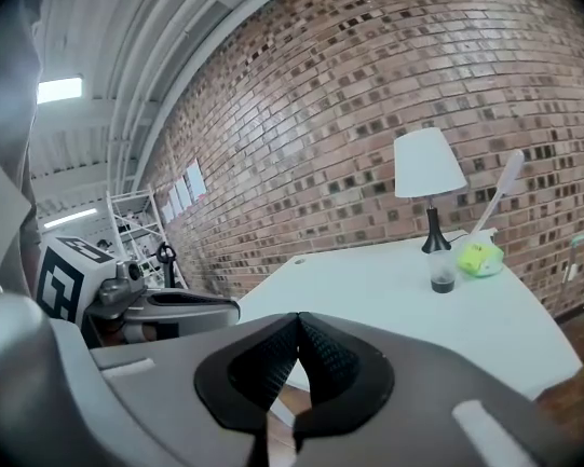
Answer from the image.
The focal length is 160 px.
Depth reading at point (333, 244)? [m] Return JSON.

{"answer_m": 0.767}

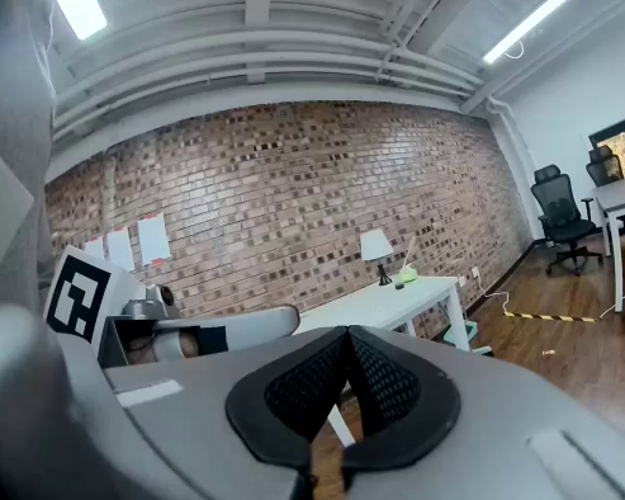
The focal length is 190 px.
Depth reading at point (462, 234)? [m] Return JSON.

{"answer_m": 1.543}

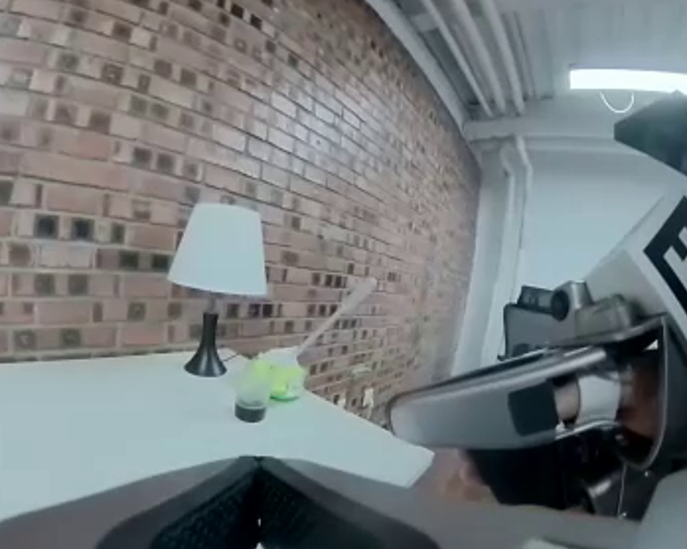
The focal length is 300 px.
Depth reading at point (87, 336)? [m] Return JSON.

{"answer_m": 0.475}

